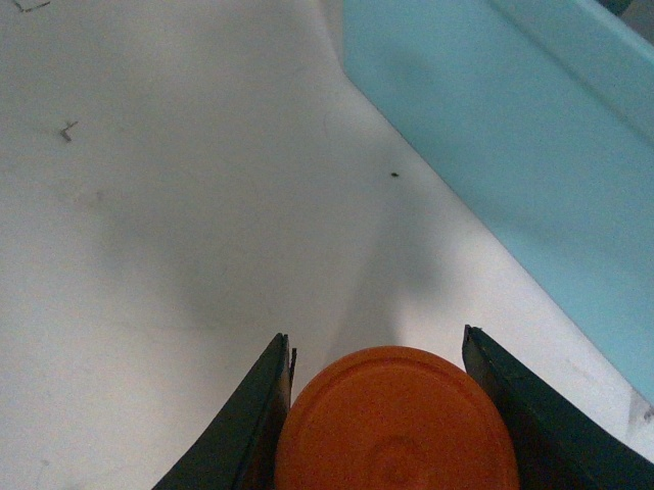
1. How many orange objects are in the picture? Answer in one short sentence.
There is one orange object.
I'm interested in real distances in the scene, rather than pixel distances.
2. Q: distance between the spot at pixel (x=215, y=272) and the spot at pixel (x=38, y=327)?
about 2.9 inches
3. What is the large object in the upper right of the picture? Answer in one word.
Box
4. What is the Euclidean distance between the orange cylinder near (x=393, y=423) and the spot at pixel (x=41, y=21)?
about 10.9 inches
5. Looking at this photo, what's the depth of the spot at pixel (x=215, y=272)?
about 6.9 inches
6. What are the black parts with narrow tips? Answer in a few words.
The gripper's fingers
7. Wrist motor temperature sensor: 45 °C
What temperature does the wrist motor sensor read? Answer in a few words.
45 °C
